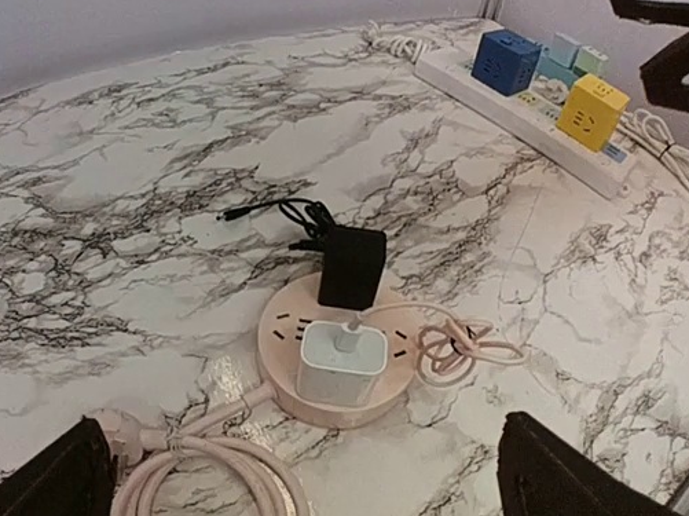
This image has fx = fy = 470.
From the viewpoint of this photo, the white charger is 217 millimetres away.
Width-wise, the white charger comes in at 41 millimetres.
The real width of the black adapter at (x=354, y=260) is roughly 34 millimetres.
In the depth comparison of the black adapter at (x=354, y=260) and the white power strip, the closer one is the black adapter.
